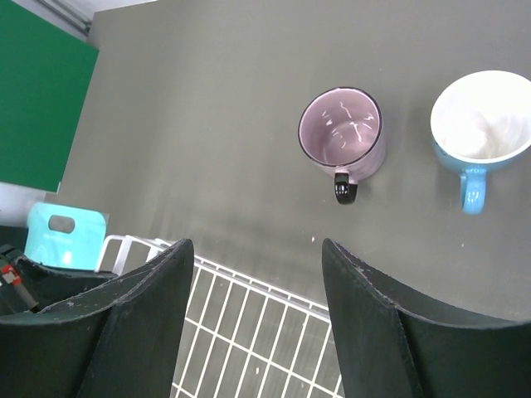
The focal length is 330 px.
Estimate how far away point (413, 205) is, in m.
0.378
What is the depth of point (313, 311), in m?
0.397
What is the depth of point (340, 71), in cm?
44.7
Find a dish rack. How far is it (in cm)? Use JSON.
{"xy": [257, 340], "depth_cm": 42.9}
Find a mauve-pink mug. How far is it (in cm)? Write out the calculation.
Pixel: (340, 126)
Edge pixels: (318, 96), (372, 174)
Size in the image = √((372 - 318)² + (174 - 96)²) = 95 px
True size ≈ 11.0 cm
Depth = focal length · true size / size in the image = 330 · 11.0 / 95 = 38.2 cm
